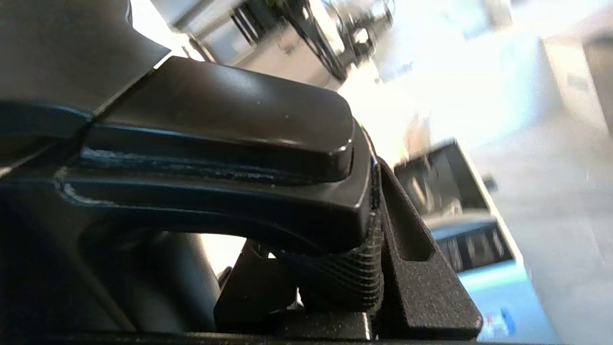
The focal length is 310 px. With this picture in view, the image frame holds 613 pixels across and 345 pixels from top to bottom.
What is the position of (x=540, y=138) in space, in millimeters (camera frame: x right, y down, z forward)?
(884, -136, 1173)

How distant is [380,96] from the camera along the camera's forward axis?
1.51 metres

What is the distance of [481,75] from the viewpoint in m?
1.29

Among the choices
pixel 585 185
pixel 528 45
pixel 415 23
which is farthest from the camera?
pixel 415 23

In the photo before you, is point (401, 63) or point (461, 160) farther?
point (401, 63)

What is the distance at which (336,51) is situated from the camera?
1184 mm

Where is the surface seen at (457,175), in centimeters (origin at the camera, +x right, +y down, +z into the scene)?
(31.2, 0.2, 64.9)

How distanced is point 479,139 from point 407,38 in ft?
2.38

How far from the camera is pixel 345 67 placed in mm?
1218

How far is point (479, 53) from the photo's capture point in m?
1.26

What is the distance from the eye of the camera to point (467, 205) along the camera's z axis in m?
0.55

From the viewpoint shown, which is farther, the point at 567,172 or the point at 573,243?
the point at 567,172

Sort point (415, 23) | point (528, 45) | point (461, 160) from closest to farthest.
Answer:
point (461, 160), point (528, 45), point (415, 23)

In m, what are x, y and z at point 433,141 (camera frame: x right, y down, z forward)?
(0.574, -0.153, 1.433)

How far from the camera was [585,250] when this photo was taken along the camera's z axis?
73.3 cm

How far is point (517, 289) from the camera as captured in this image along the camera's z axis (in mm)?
428

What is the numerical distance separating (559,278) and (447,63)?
926 mm

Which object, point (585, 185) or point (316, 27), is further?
point (316, 27)

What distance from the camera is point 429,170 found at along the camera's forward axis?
0.73 meters

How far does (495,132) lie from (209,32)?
4.092ft

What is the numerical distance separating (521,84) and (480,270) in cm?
114.7

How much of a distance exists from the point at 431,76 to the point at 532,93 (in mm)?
400

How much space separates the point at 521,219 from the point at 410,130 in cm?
65.4
